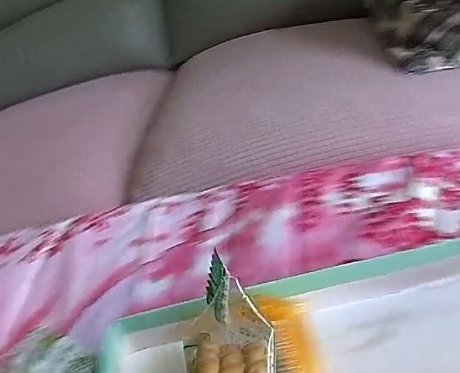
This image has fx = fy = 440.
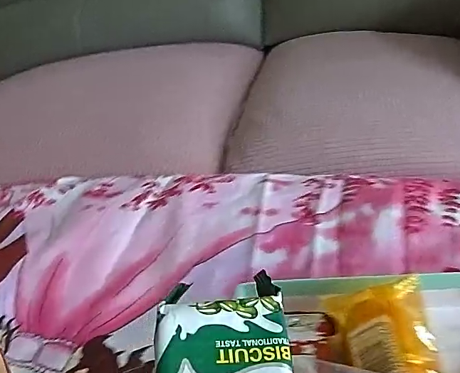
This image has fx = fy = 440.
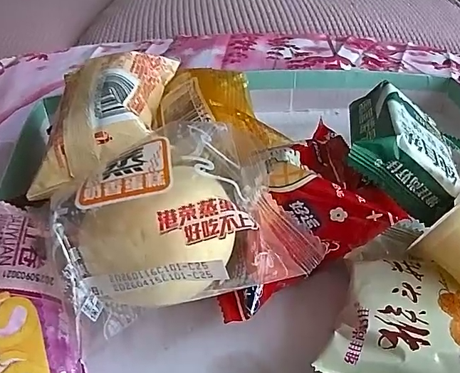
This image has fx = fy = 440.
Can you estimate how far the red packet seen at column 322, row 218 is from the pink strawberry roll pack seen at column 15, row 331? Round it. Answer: 4 inches.
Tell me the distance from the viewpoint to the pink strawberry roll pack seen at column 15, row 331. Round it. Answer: 5 inches.
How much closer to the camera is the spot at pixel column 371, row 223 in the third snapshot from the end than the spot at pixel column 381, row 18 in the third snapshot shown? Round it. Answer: 6 inches.
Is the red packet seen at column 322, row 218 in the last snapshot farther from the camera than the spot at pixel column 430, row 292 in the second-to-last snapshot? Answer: No.
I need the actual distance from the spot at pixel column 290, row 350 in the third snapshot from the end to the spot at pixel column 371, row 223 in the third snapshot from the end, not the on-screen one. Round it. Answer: 6 inches.
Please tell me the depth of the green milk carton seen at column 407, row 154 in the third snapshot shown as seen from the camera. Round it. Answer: 6 inches.
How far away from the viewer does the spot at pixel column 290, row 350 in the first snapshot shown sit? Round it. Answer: 7 inches.
